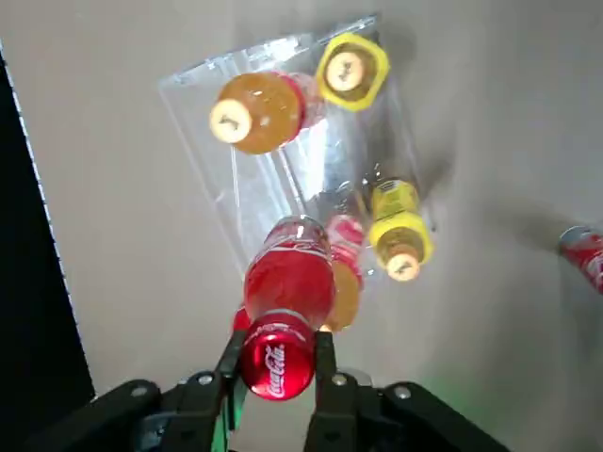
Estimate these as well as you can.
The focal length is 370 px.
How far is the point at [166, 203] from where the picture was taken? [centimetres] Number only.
62.9
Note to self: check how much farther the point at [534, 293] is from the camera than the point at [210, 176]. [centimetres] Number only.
14.3
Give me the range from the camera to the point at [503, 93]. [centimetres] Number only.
46.2
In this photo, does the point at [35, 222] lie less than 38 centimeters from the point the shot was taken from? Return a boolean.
False
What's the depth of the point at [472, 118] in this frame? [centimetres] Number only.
48.0
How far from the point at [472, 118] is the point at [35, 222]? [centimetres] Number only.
77.3
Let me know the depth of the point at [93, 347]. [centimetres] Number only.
81.3
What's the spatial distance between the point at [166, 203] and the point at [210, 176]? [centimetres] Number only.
25.8
